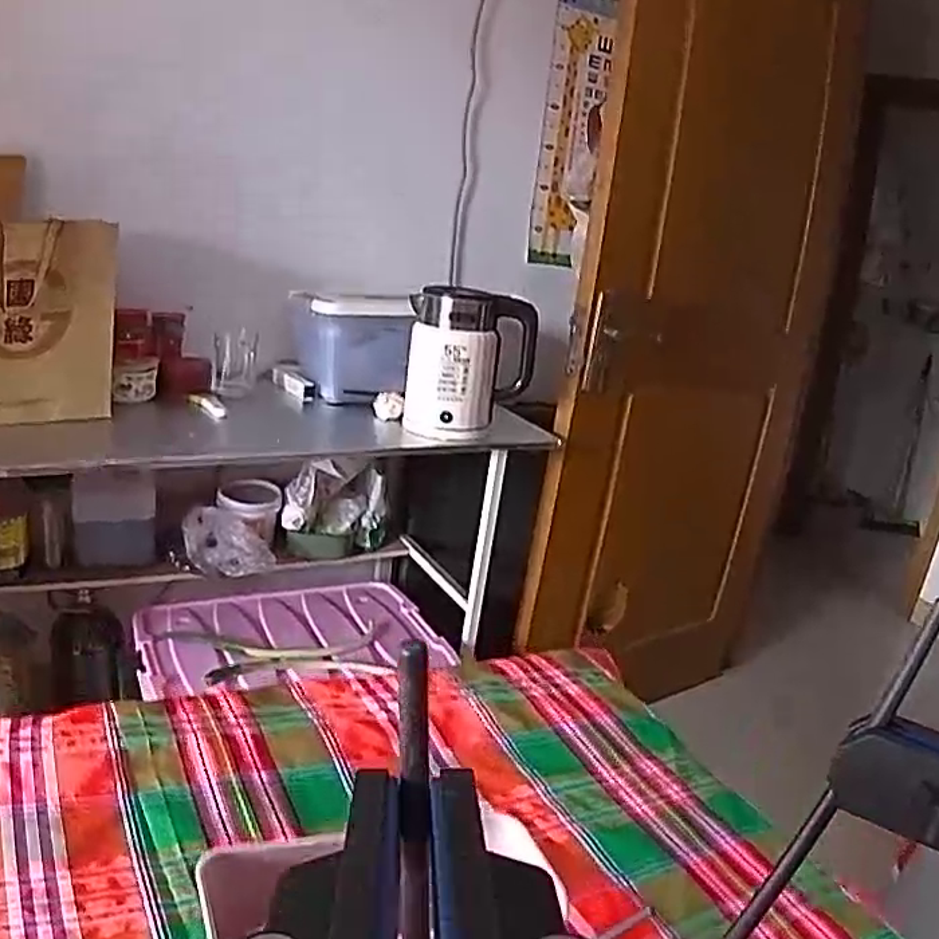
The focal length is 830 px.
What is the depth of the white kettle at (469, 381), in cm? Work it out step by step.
Real size: about 23.3 cm
Edge pixels: (465, 434), (477, 291)
Apparent size = sqrt((477 - 465)^2 + (434 - 291)^2) = 144 px
Distance from the camera = focal length * real size / apparent size = 830 * 23.3 / 144 = 134.3 cm
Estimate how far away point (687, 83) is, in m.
1.23
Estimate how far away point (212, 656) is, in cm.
138.0
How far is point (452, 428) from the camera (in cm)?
131.4
